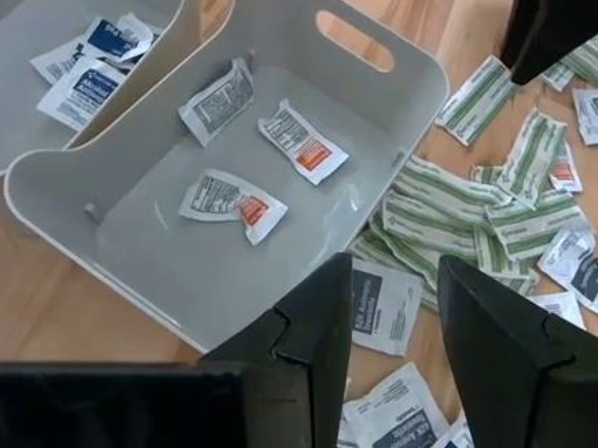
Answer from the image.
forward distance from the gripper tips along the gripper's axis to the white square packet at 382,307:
13.7 centimeters
